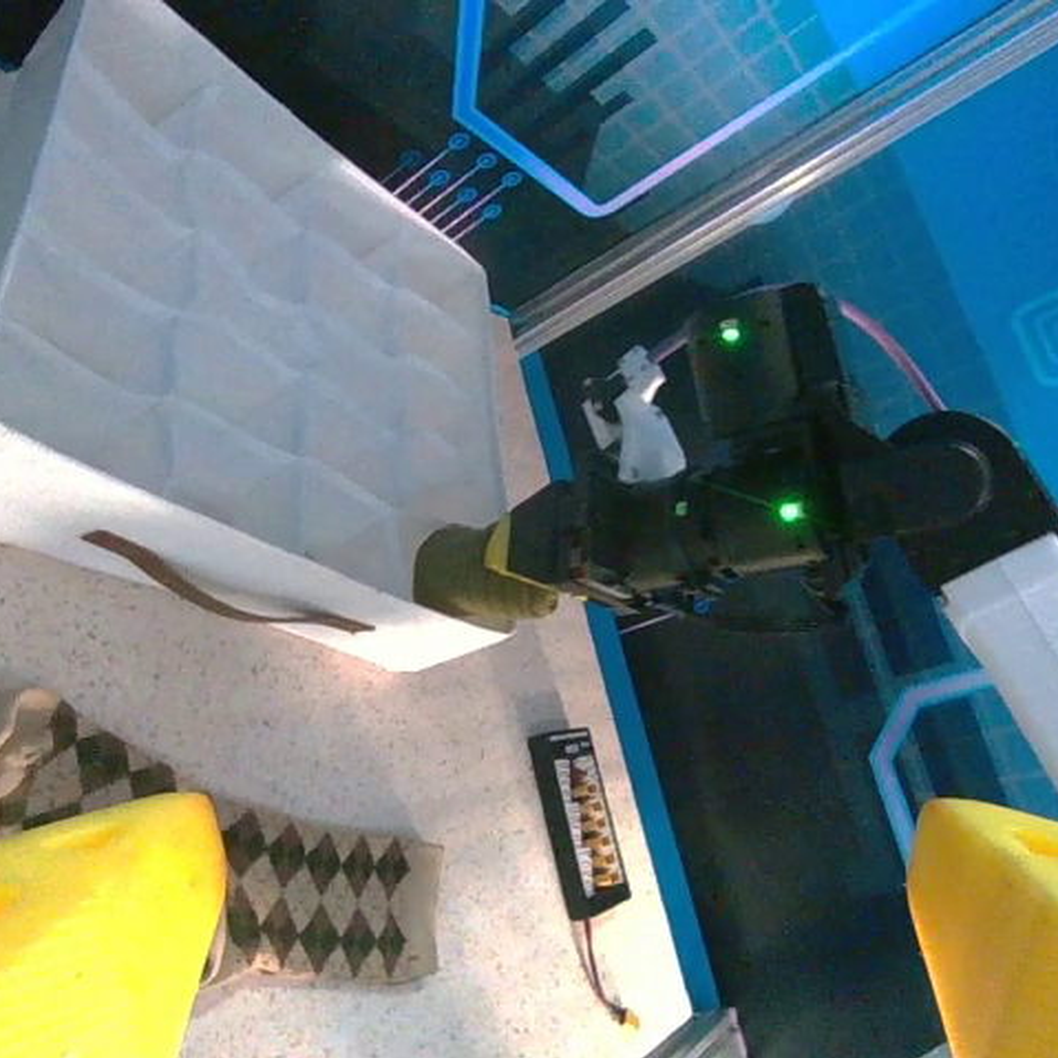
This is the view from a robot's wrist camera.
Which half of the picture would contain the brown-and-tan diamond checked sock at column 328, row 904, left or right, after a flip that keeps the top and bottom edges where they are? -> right
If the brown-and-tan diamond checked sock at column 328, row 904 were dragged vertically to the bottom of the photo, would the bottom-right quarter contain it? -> no
